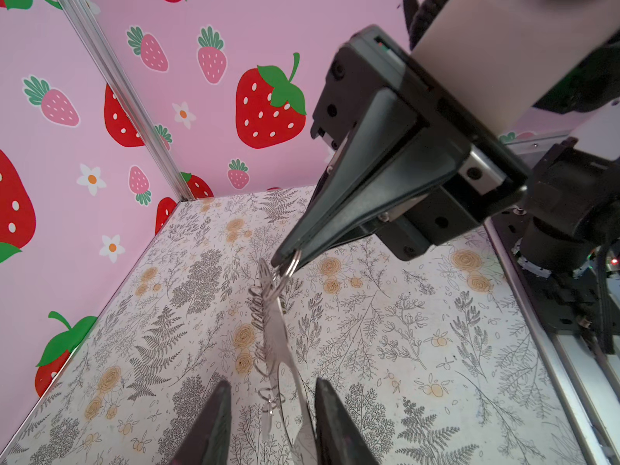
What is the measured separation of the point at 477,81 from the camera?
116 mm

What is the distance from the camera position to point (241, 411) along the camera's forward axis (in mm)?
322

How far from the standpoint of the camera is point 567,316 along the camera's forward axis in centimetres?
34.1

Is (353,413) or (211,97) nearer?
(353,413)

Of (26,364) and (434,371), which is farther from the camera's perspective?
(26,364)

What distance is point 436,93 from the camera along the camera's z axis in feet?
0.418

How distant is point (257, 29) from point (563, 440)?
68.9 cm

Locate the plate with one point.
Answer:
(274, 342)

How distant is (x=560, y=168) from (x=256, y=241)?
0.450 metres

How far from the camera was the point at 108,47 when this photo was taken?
0.546 m

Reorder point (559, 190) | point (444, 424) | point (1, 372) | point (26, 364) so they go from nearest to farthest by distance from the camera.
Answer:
point (444, 424) → point (559, 190) → point (1, 372) → point (26, 364)

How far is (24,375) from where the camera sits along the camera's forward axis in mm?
376

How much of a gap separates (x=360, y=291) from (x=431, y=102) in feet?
1.078

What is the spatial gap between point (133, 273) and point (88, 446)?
0.325 m

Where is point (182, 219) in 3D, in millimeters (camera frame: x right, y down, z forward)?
(-356, -33, 677)

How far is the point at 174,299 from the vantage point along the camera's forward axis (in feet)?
1.565

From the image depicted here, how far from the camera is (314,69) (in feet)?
1.794

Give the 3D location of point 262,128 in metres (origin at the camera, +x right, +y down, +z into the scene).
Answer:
(-0.123, -0.238, 0.638)
